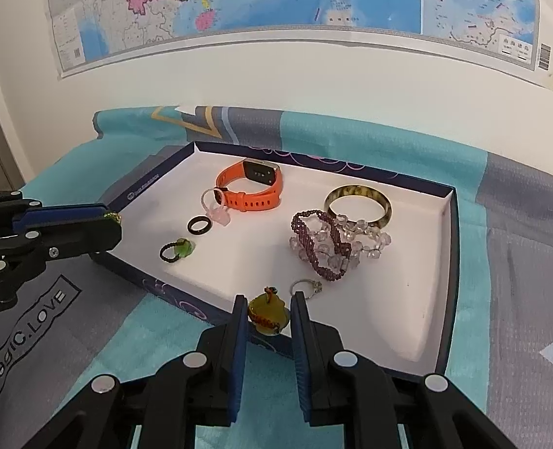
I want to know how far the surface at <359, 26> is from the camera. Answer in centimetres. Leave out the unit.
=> 26.6
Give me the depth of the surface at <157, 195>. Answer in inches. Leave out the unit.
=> 12.0
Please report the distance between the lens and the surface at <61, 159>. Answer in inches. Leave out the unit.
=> 17.8
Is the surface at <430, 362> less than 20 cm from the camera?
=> yep
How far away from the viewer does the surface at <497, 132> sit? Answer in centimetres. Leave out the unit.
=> 25.6
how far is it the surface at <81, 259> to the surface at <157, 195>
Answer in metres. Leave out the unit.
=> 0.107
